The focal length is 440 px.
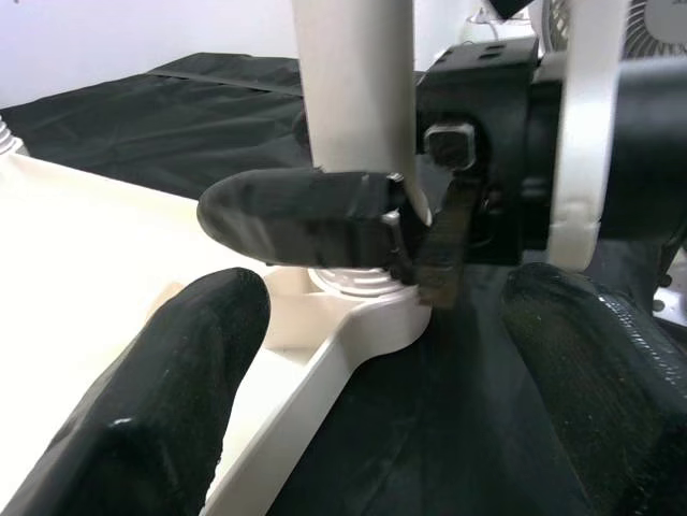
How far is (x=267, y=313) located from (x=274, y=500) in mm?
86

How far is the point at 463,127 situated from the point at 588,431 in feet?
0.259

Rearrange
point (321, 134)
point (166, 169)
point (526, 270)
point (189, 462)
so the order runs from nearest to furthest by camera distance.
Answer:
point (189, 462) < point (526, 270) < point (321, 134) < point (166, 169)

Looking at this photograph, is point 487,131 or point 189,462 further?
point 487,131

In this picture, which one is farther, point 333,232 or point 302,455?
point 302,455

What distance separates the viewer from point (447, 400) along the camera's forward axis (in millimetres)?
172

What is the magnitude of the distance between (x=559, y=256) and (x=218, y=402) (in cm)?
8.1

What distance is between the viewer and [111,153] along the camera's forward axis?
421mm

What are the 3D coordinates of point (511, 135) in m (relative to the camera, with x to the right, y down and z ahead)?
(0.041, -0.031, 0.110)

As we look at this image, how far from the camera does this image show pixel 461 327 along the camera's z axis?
0.199 meters

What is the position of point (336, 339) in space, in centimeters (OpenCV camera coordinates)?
(-0.4, 2.9, 16.0)

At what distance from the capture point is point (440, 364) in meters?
0.185

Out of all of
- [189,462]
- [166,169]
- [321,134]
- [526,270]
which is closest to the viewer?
[189,462]

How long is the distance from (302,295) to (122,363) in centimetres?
11.6

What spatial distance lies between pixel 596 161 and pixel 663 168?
2.0 cm

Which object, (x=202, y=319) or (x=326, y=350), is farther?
(x=326, y=350)

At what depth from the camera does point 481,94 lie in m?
0.113

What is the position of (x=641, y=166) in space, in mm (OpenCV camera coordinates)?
(67, -21, 100)

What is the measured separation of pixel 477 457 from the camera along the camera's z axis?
15.3cm

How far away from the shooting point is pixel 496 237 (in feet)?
0.411

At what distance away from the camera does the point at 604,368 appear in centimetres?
6.6

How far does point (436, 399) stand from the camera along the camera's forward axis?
0.567 ft
